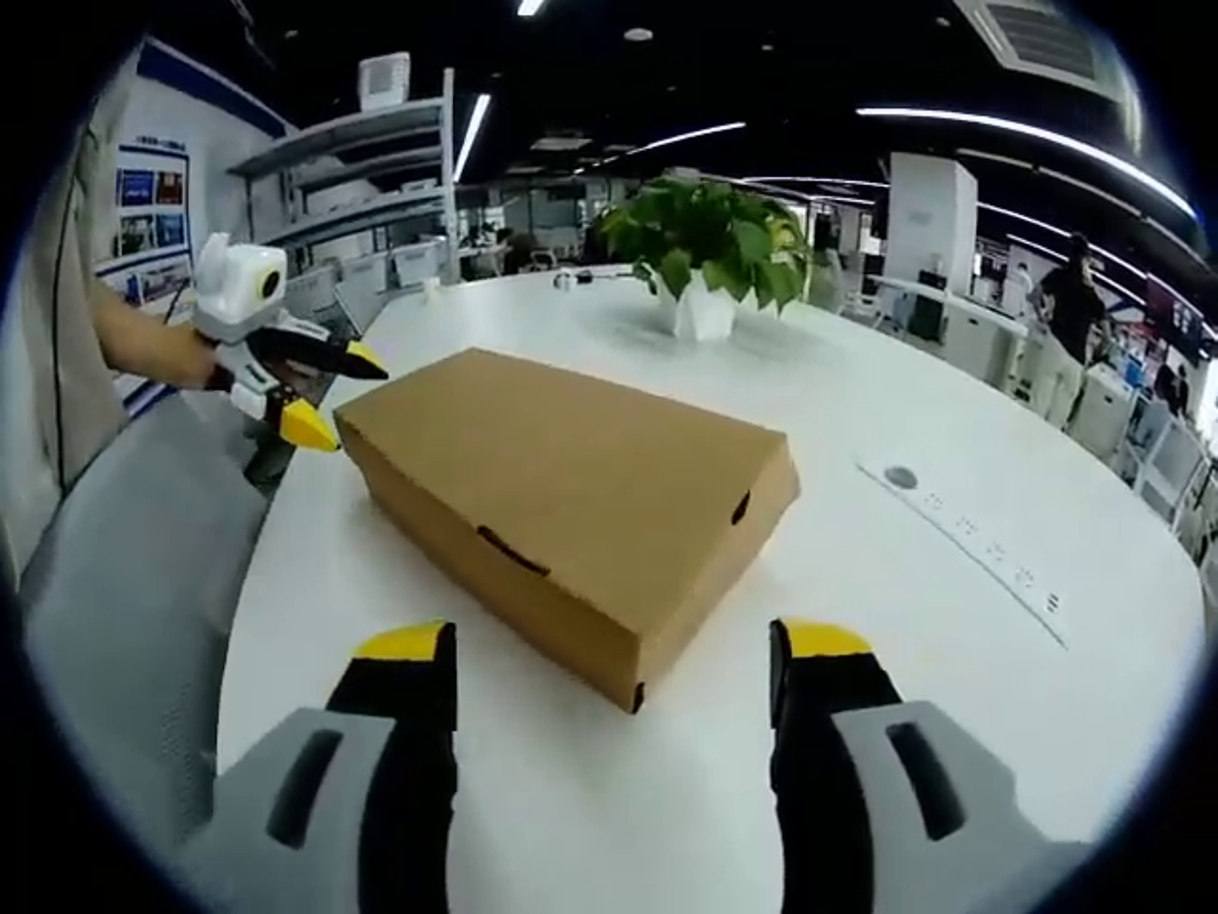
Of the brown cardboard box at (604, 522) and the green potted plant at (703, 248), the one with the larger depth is the green potted plant.
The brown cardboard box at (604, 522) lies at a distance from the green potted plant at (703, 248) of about 53 centimeters.
